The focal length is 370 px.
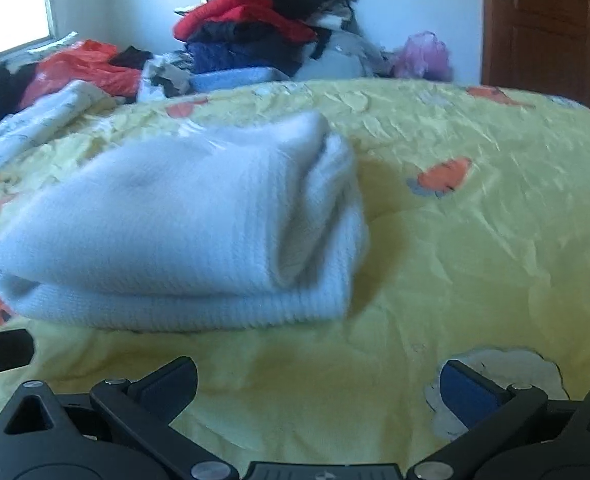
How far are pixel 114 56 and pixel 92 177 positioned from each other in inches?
38.71

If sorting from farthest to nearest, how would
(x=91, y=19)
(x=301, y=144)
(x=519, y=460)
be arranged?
(x=91, y=19) → (x=301, y=144) → (x=519, y=460)

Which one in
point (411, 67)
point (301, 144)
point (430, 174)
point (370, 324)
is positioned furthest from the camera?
point (411, 67)

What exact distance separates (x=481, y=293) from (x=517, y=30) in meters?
2.407

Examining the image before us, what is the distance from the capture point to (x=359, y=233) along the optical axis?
0.717 ft

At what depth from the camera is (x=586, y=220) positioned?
249 millimetres

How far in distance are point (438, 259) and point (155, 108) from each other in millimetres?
655

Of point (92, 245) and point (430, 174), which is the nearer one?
point (92, 245)

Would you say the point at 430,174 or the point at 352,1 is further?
the point at 352,1

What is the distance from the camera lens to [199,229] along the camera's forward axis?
0.173 metres

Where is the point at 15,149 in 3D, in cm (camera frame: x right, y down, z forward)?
(-52.8, -18.1, 55.7)

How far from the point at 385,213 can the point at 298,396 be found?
0.537ft

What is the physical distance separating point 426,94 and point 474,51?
6.121 feet

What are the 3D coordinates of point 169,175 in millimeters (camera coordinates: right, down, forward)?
(-82, -43, 238)

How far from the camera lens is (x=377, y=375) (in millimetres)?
165

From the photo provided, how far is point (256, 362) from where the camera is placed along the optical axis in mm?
178

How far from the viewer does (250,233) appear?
174 mm

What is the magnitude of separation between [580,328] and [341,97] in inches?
20.39

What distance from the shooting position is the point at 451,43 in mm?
1988

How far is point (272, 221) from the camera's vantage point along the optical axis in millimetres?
182

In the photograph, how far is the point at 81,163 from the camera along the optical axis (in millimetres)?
481

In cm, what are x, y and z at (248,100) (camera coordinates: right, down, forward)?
(-8.7, -25.3, 65.5)

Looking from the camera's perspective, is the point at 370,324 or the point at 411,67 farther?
the point at 411,67
